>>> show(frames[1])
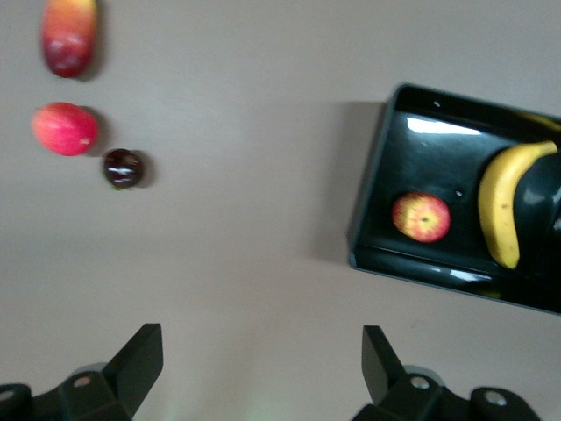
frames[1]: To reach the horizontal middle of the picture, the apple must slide left.
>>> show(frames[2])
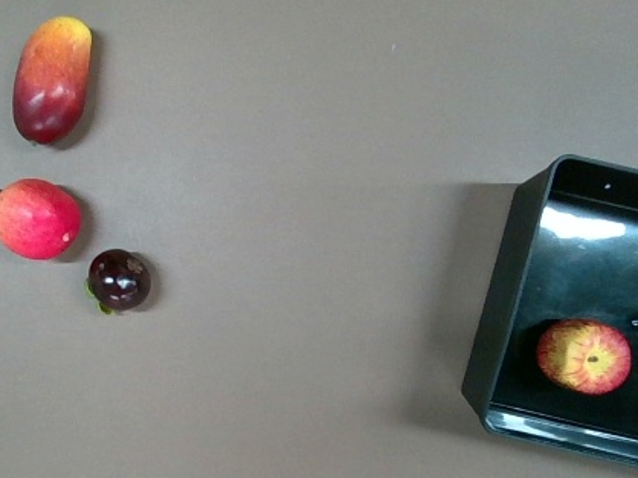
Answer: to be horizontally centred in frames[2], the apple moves left.
